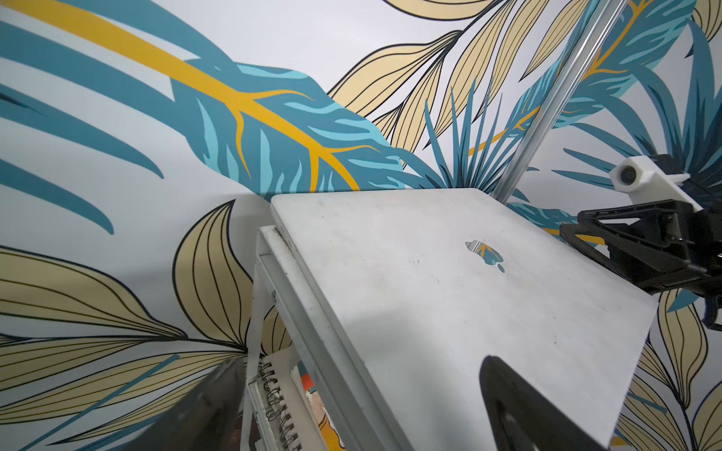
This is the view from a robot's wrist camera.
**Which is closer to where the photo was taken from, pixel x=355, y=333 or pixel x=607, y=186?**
pixel x=355, y=333

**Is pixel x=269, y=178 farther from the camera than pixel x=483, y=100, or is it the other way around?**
pixel x=483, y=100

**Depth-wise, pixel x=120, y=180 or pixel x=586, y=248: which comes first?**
pixel x=120, y=180

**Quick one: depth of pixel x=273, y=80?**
22.2cm

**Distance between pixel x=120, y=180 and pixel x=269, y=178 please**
11.6cm

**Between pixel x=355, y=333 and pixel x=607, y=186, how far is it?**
63.9cm

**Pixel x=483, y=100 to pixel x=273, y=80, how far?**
35.9cm

